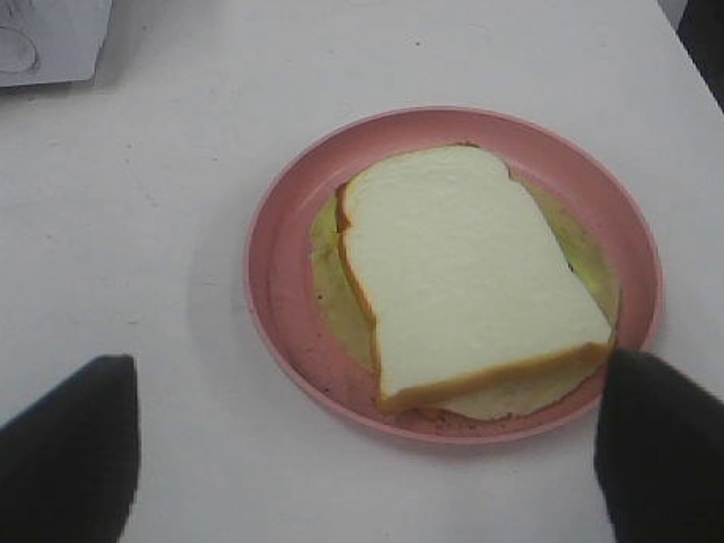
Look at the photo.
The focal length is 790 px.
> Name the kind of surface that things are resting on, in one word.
Table
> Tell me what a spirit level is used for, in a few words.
Checking whether a surface is level
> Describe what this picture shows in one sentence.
A slice of white bread lies on top of a flat, round, tan item on a pink plate, which sits on a scuffed white surface.
> depth from camera for the round pink plate at pixel column 291, row 301
I need it in m. A rough figure will do.
0.41 m
> From where this photo was taken, how far away is the surface at column 554, row 512? I need it in m. A rough figure will do.
0.36 m
> Camera distance of the sandwich at pixel column 471, row 268? I need it in m. A rough figure will do.
0.37 m
> Report the depth value at the surface at column 52, row 205. I need it in m. A rough figure will do.
0.47 m
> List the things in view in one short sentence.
There is a slice of bread over a round tan layer with bits of green, a pink plate, part of a grey object in the top left corner, and dark gripper fingers at the lower edges.
